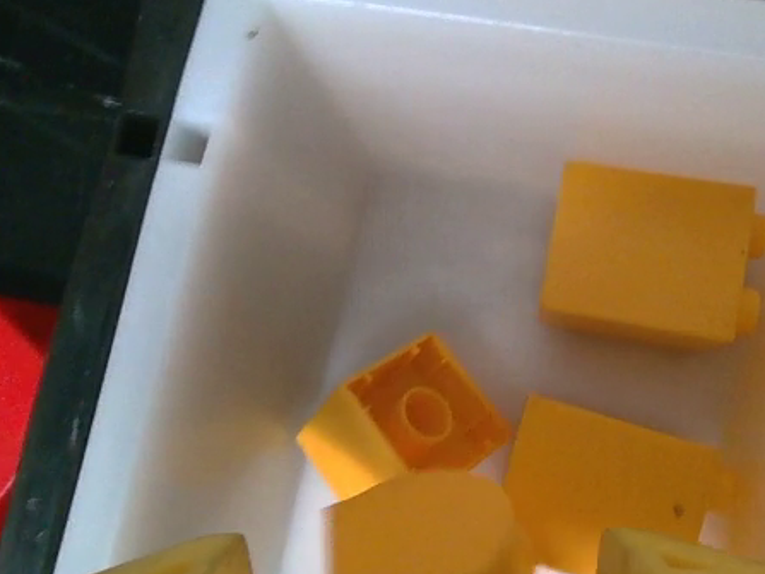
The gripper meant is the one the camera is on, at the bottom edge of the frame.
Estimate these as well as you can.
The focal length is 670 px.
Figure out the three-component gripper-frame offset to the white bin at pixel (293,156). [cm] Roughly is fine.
left: 2; up: 4; forward: 6

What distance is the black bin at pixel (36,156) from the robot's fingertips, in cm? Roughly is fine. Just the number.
17

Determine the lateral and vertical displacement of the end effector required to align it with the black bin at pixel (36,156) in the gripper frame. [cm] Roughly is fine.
left: 11; up: 3

